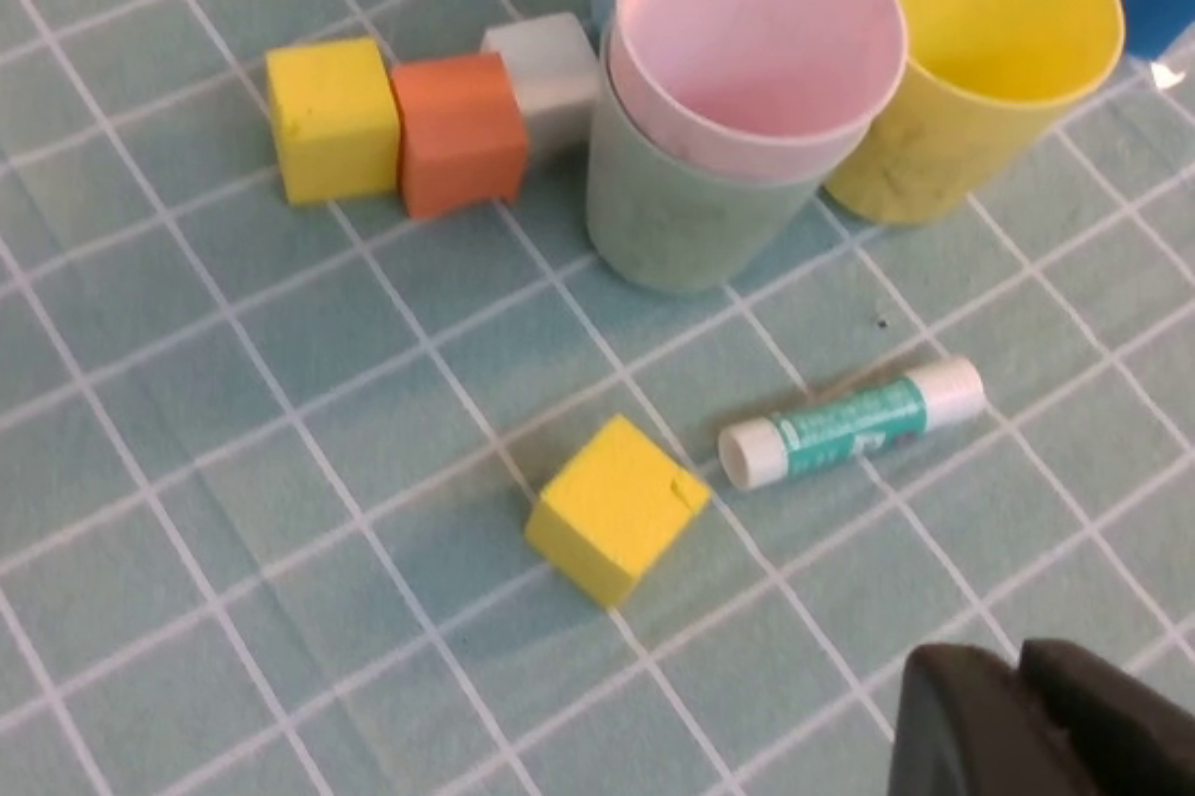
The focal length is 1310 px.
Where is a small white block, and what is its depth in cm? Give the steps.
Position in the image: (542, 63)
Endpoints: (524, 19), (580, 141)
Apparent span = √((580 - 524)² + (141 - 19)²) = 134 px
True span ≈ 4.3 cm
Depth = focal length · true span / apparent span = 1310 · 4.3 / 134 = 42.0 cm
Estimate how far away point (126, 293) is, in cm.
41.0
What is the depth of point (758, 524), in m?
0.404
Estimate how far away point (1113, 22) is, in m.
0.399
